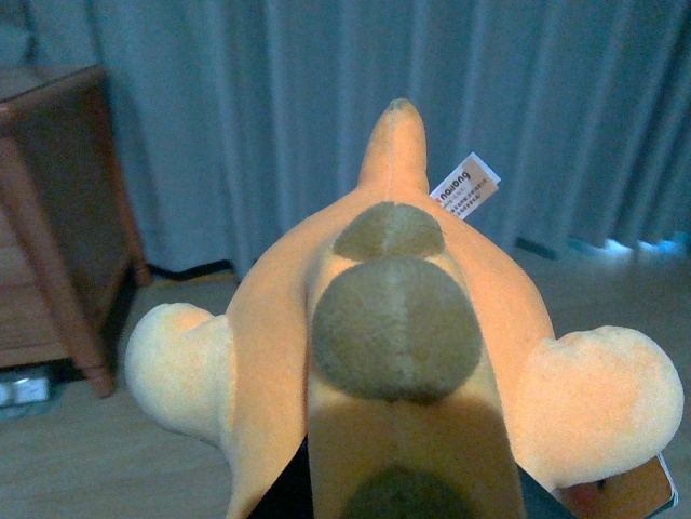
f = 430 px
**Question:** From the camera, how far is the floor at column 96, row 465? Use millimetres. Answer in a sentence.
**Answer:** The camera sees the floor at column 96, row 465 at a depth of 651 millimetres.

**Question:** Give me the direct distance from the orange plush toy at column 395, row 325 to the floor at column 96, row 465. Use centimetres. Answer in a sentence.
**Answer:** The floor at column 96, row 465 lies at a distance from the orange plush toy at column 395, row 325 of about 76.7 centimetres.

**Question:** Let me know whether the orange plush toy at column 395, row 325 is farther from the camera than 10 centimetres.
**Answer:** No

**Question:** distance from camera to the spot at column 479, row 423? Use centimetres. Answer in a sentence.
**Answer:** Along the camera's viewing axis, the spot at column 479, row 423 is 6.5 centimetres out.

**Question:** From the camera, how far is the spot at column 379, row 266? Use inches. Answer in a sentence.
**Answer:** The z-distance from the camera to the spot at column 379, row 266 is 2.6 inches.

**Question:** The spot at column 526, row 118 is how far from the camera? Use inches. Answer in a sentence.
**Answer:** Measured from the camera, the spot at column 526, row 118 is 36.6 inches away.

